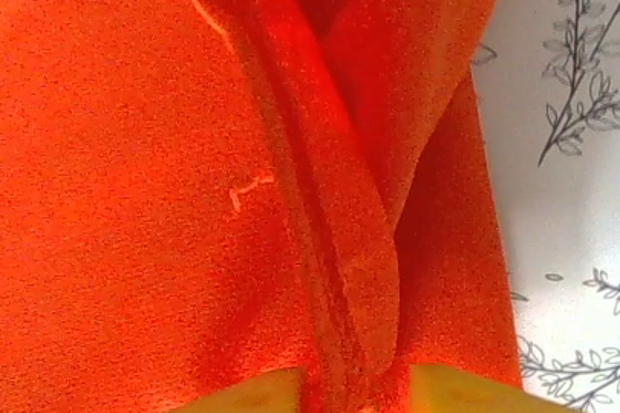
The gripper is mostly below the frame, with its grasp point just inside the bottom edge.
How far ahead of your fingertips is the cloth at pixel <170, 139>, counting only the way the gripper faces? 3.9 centimeters along the approach axis.
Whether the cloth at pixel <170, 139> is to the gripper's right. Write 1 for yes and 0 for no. 0
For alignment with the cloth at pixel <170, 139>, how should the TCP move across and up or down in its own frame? You'd move 3.7 centimeters left and 2.8 centimeters up.
